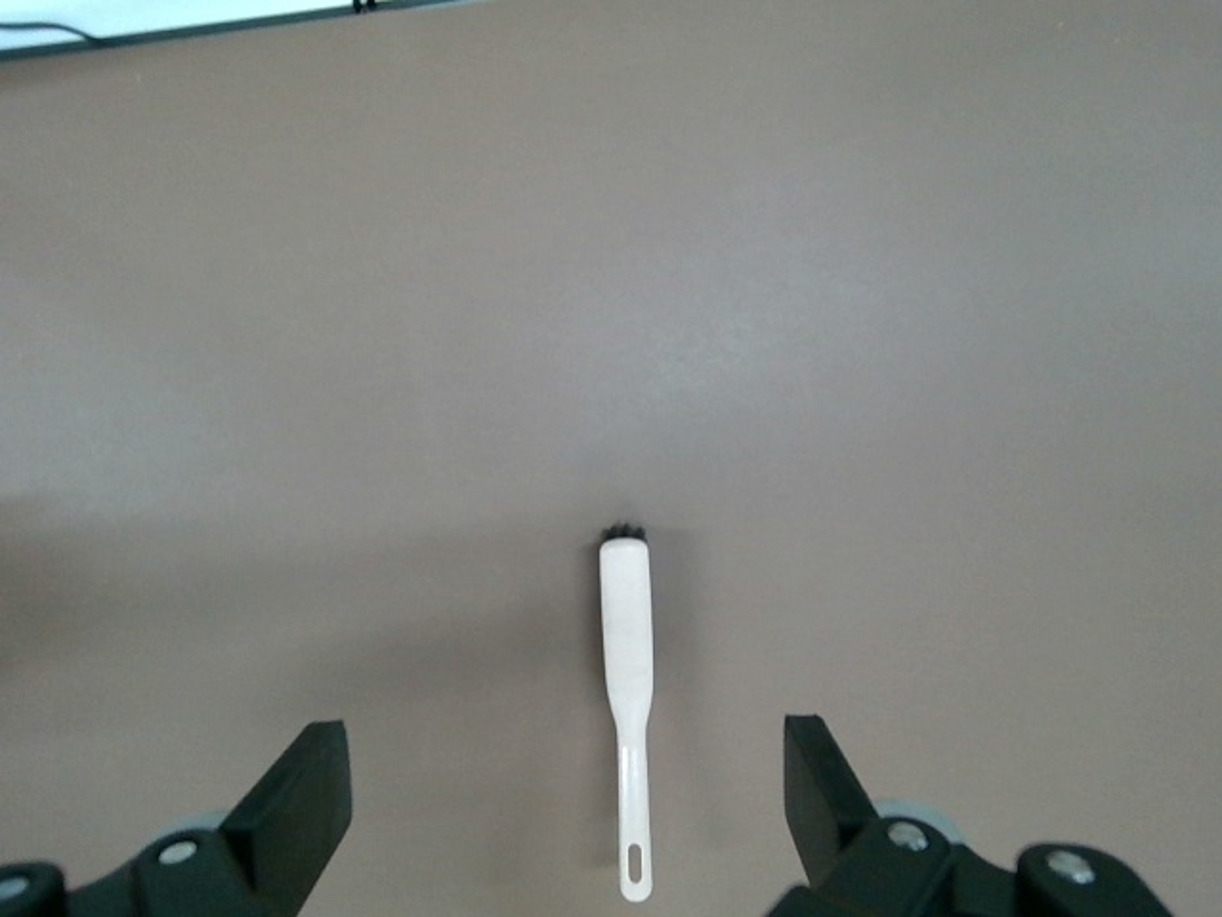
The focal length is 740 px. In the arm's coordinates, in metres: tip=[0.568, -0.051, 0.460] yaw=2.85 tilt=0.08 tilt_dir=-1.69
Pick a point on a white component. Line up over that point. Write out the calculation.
White component: pixel (625, 554)
Spot straight below the gripper: (605, 509)
Gap right in the picture ≈ 0.016 m
Gap up in the picture ≈ -0.031 m
Picture right, in the arm's axes = (cos(yaw), sin(yaw)) = (cos(2.85), sin(2.85)) = (-0.958, 0.287)
Picture up, in the arm's axes = (-sin(yaw), cos(yaw)) = (-0.287, -0.958)
Move = gap right × picture right + gap up × picture up = 0.016 × (-0.958, 0.287) + (-0.031) × (-0.287, -0.958) = (-0.006, 0.034) m
Goal = tip + move = (0.568, -0.051) + (-0.006, 0.034) = (0.562, -0.017) m
Distance to move = √((-0.006)² + 0.034²) = 0.035 m
Lined up to begin with (within 0.02 m)? 0.035 ≥ 0.02, so no
